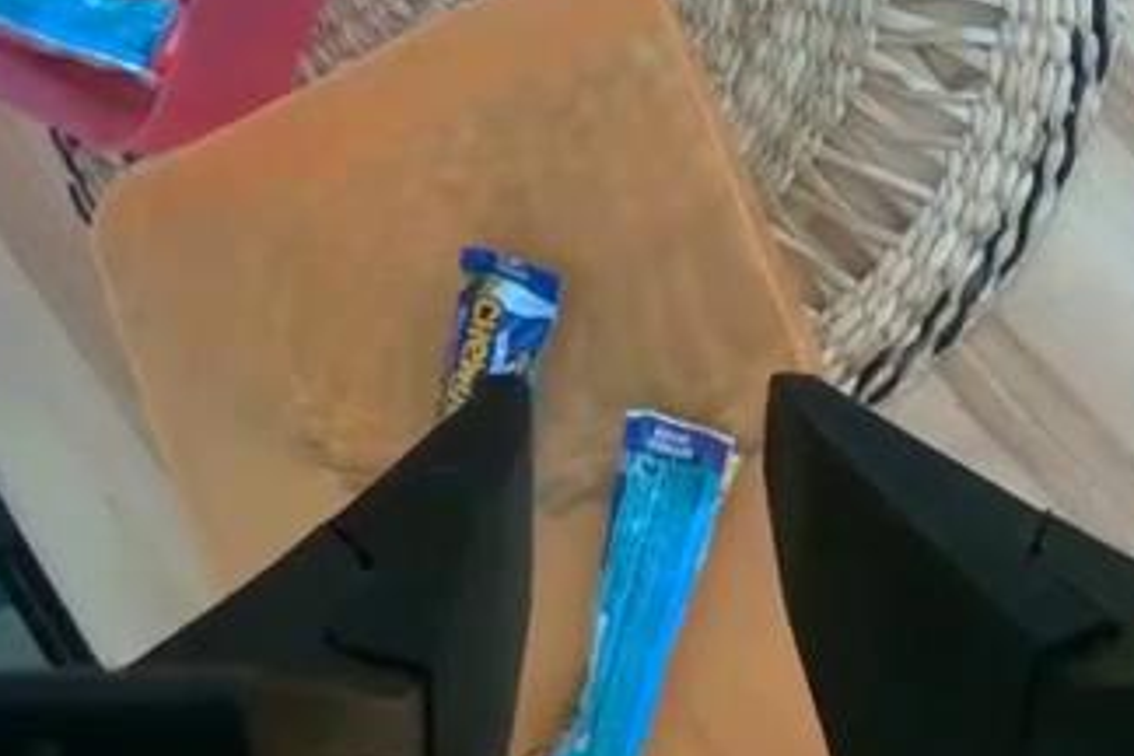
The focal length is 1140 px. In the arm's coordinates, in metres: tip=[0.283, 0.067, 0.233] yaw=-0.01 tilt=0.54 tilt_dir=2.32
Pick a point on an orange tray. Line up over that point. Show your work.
Orange tray: at (365, 218)
Where the gripper would land: (914, 322)
Gap right in the picture ≈ -0.177 m
Gap up in the picture ≈ 0.031 m
Picture right, in the arm's axes = (cos(yaw), sin(yaw)) = (cos(-0.01), sin(-0.01)) = (1.000, -0.010)
Picture up, in the arm's axes = (-sin(yaw), cos(yaw)) = (0.010, 1.000)
Move = gap right * picture right + gap up * picture up = -0.177 * (1.000, -0.010) + 0.031 * (0.010, 1.000) = (-0.177, 0.033) m
New position = tip + move = (0.283, 0.067) + (-0.177, 0.033) = (0.106, 0.100) m
Length of the move = sqrt((-0.177)^2 + 0.033^2) = 0.180 m
Lined up before the move (within 0.02 m)? 0.180 >= 0.02, so no
